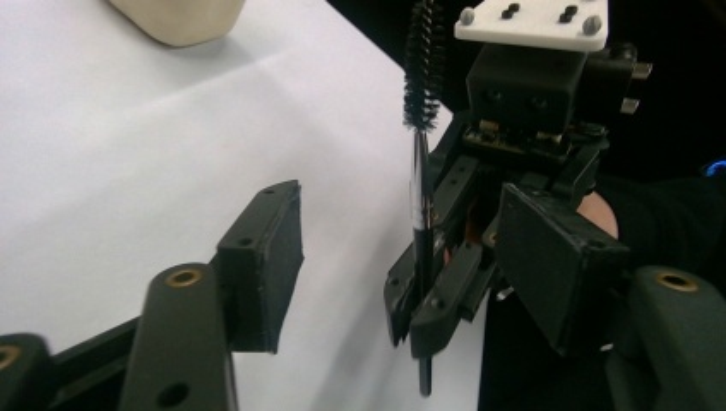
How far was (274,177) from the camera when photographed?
253 mm

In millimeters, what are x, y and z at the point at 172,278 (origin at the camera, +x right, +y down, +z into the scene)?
(-34, 13, 66)

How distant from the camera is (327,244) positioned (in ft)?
0.812

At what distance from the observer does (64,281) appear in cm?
15.2

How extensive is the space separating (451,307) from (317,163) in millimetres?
190

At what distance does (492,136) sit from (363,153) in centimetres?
16.5

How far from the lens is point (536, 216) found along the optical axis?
87 mm

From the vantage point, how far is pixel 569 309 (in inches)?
2.97

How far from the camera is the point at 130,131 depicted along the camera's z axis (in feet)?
0.684

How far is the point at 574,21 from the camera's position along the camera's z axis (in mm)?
134

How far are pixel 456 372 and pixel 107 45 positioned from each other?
1.021 ft

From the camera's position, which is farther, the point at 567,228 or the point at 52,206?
the point at 52,206

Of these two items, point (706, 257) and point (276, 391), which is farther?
point (706, 257)

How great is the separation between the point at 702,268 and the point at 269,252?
336mm

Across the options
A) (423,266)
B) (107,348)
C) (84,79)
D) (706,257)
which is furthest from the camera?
(706,257)

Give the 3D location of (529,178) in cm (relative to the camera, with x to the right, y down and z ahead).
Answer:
(7.4, -1.2, 16.6)

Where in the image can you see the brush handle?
(420, 201)

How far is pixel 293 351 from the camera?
19.3cm
